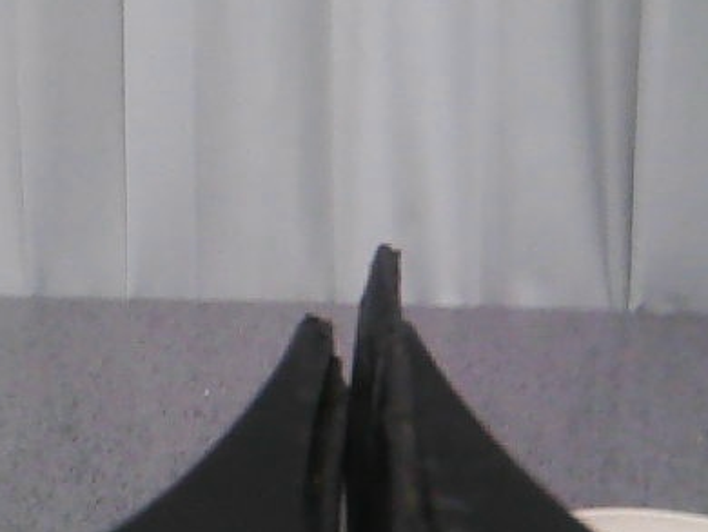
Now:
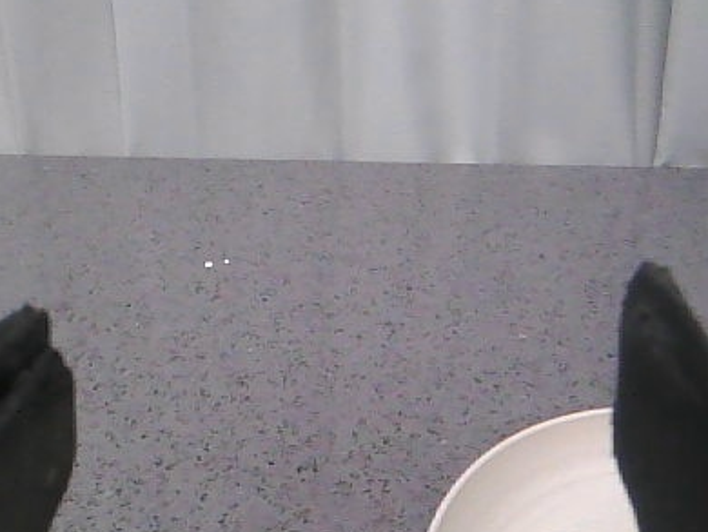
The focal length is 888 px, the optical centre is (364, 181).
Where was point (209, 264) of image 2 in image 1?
[207, 392]
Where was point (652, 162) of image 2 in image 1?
[627, 306]
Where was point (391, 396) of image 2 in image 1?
hidden
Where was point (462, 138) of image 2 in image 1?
[447, 280]
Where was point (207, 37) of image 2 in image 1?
[212, 185]
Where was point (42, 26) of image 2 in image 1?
[60, 174]
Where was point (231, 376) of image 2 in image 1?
hidden
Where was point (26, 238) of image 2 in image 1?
[32, 369]
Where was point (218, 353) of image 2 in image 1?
hidden
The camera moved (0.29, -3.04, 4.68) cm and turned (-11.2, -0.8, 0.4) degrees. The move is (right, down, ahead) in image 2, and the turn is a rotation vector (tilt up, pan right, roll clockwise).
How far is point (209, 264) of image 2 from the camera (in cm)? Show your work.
Match in image 1: (207, 392)
Lens distortion: small
Without the rotation = (207, 392) rotated by (11.2, 0.8, -0.4) degrees = (225, 215)
Shift in y = 215 - 264 = -49 px
Pixels from centre = 215 - 181 = 34 px
Depth = (focal length * move down - pixels from centre * move ahead) / shift = (888 * (-3.04) - 34 * 4.68) / (-49) = (-2699.52 - 159.12) / (-49) = -2858.64 / (-49) = 58.3 cm
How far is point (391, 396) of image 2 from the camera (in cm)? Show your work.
Match in image 1: hidden, so can't triangulate
Depth by eye: about 45.3 cm
